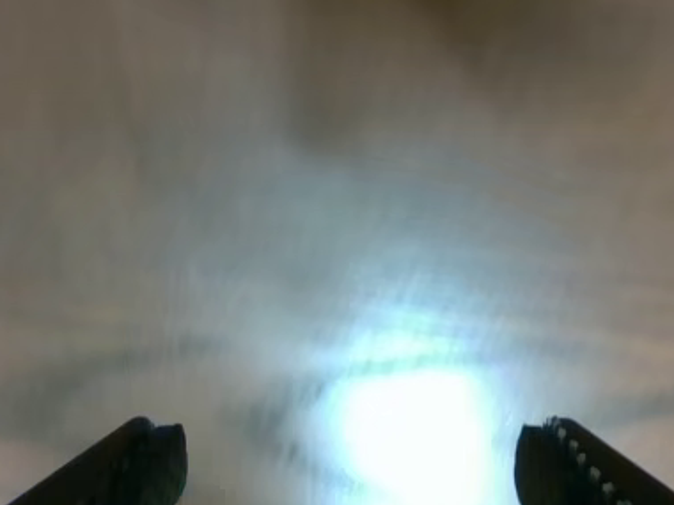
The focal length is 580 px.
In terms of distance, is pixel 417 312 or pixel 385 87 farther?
pixel 417 312

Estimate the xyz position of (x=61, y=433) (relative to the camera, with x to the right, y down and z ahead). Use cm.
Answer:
(-10.6, 6.9, 22.3)

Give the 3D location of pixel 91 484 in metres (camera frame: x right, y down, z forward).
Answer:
(-0.030, 0.029, 0.072)

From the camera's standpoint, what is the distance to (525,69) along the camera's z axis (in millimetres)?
170

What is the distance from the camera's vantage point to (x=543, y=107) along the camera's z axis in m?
0.173

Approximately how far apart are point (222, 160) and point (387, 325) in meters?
0.078

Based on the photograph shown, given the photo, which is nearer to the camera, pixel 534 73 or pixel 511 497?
pixel 534 73

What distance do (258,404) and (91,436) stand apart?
67 mm

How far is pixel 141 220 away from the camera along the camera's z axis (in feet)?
0.635

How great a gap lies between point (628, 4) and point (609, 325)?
0.102 m

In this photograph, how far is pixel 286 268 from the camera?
0.641ft

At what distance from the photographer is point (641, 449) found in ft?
0.683

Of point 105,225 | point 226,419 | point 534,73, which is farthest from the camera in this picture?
point 226,419

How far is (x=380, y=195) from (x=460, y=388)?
7.6 cm

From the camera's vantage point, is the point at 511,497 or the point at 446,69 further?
the point at 511,497

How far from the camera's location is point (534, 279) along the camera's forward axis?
19.1cm

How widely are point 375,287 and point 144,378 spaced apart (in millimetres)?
92

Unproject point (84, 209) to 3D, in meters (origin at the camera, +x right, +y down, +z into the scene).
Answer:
(-0.084, -0.014, 0.194)

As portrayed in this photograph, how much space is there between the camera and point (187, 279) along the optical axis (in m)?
0.199

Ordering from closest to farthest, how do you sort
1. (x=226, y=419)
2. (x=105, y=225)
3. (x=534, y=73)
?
1. (x=534, y=73)
2. (x=105, y=225)
3. (x=226, y=419)

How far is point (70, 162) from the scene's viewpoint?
0.189 meters

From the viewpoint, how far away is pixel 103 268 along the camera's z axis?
0.656 feet

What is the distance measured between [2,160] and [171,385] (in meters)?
0.095
